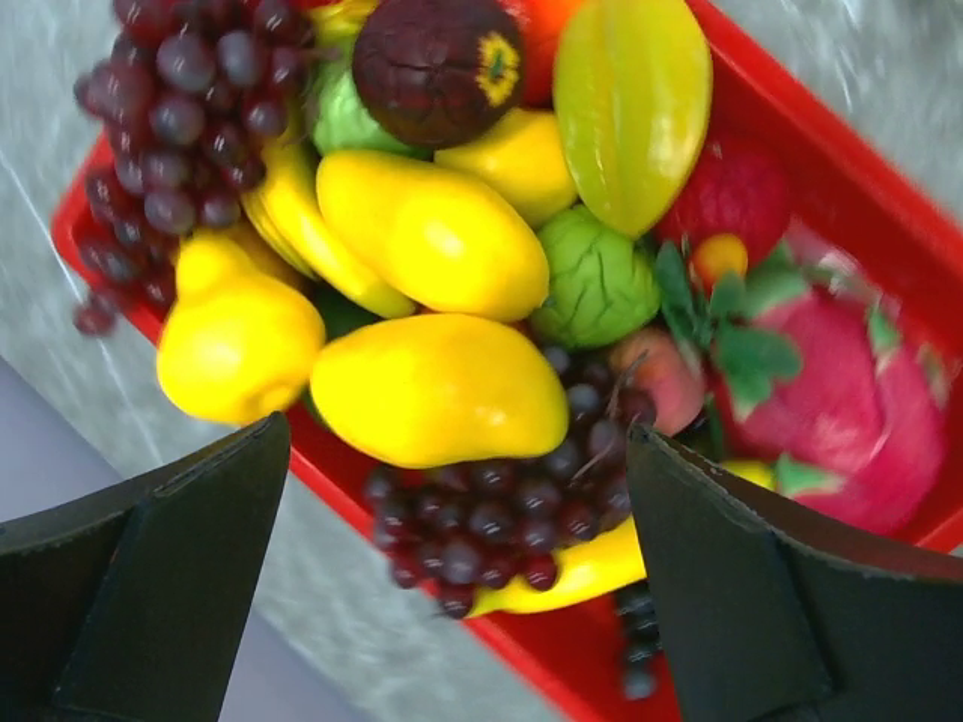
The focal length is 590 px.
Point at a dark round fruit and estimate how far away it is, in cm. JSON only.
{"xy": [423, 53], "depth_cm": 21.1}
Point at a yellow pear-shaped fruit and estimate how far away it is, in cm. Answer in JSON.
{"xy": [519, 157], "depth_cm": 26.3}
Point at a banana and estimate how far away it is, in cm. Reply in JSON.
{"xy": [282, 209], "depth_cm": 28.8}
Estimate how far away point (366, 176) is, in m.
0.261
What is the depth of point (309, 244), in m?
0.290
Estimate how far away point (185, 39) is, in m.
0.224
